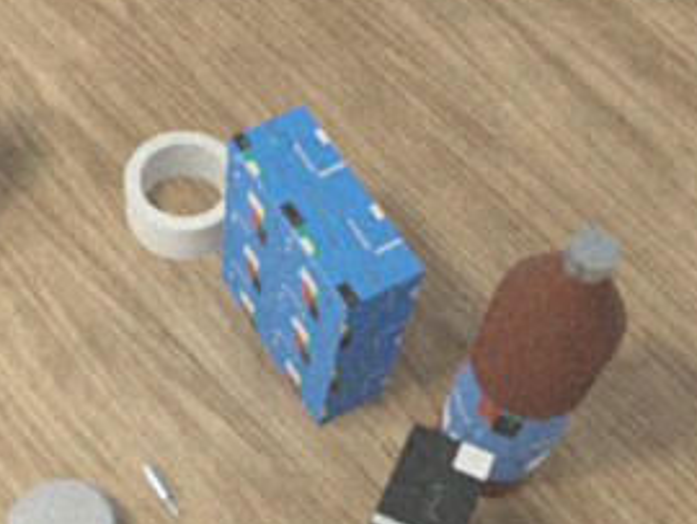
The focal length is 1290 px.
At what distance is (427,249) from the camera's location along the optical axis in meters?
1.142

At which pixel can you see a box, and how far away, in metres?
(313, 264), 0.890 metres

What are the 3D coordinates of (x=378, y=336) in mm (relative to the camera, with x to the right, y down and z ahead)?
(22, 55, 949)

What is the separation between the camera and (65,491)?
0.952 meters

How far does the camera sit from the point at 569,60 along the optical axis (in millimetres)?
1269

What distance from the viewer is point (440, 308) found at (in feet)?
3.649

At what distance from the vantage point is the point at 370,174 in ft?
3.858

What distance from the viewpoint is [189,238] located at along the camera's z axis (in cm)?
108.0

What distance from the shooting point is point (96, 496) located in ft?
3.127

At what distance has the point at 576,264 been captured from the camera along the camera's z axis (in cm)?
78.1

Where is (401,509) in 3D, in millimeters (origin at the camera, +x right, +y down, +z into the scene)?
(35, 161, 832)
